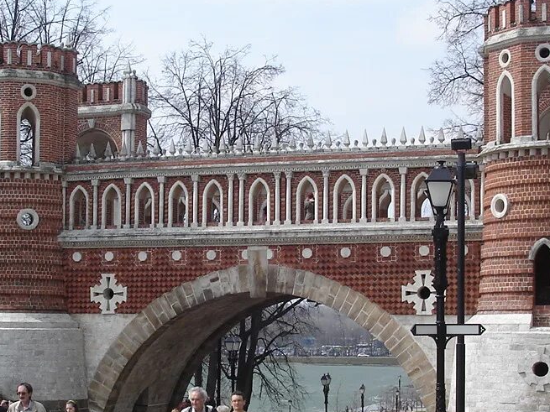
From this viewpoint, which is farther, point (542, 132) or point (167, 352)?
point (167, 352)

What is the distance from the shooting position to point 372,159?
22981 mm

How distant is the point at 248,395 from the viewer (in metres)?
35.4

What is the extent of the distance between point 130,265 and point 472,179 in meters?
7.77

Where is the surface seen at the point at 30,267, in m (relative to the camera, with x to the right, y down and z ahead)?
(-5.40, 1.35, 25.11)

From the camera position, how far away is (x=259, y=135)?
1484 inches

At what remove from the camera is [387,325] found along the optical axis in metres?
22.6

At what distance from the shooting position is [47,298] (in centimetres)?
2520

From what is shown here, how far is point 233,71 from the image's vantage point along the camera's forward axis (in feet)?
127

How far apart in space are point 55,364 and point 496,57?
11299 mm

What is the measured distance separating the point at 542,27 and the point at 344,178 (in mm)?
4898

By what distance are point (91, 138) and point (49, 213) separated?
512cm

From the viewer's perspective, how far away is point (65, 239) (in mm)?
25426

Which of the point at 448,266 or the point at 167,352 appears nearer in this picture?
the point at 448,266

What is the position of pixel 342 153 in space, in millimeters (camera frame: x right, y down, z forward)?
(1360, -1050, 23305)

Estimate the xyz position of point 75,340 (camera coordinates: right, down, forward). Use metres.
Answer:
(-4.43, 2.97, 25.11)

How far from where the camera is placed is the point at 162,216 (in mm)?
24938

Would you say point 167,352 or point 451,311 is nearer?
point 451,311

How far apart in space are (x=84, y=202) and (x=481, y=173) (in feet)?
30.0

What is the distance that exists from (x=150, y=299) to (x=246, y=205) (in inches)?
118

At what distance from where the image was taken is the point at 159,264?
24766 mm
